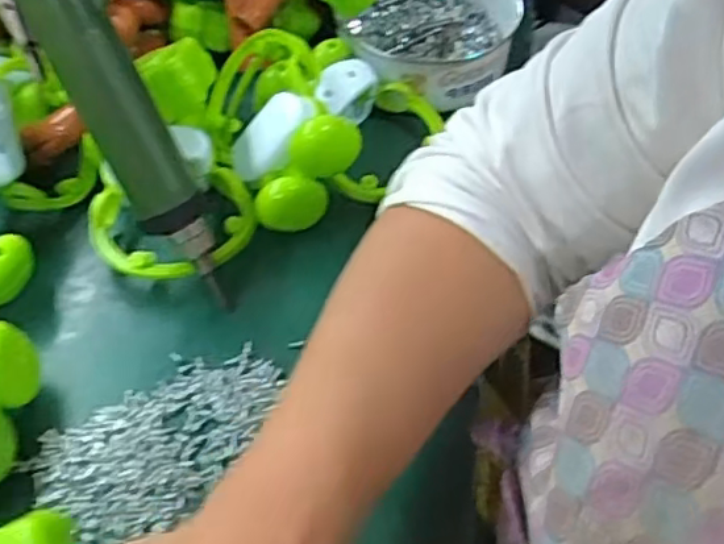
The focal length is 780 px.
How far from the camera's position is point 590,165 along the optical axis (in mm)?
315

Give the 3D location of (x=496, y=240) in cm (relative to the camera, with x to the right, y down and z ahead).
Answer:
(6.1, -1.4, 35.0)

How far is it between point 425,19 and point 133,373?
362 mm

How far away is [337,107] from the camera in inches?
20.98

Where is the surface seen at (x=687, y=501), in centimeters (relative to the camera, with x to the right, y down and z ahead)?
(9.9, 6.9, 23.9)

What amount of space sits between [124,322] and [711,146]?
1.162ft

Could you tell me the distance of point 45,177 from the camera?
521 millimetres

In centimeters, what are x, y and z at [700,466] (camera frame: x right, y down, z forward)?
(10.2, 5.9, 23.8)

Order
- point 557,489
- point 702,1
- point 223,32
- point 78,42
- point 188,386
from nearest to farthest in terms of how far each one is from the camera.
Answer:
point 702,1, point 557,489, point 78,42, point 188,386, point 223,32

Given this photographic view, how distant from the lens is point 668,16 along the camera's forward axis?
26.2cm

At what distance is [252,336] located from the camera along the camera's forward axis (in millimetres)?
467

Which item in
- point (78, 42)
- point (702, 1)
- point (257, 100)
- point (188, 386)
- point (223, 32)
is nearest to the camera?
point (702, 1)

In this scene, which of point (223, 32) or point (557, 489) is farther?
point (223, 32)

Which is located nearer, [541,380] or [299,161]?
[299,161]

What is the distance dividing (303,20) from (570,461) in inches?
16.63

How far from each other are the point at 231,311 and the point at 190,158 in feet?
0.35

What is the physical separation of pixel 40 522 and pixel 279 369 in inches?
6.66

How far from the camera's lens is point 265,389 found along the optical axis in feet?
1.47

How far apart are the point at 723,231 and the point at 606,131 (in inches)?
3.25

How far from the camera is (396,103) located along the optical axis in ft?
1.88

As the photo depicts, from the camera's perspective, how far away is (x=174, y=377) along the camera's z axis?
0.45 metres

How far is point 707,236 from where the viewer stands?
0.790 ft

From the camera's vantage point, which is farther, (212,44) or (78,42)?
(212,44)
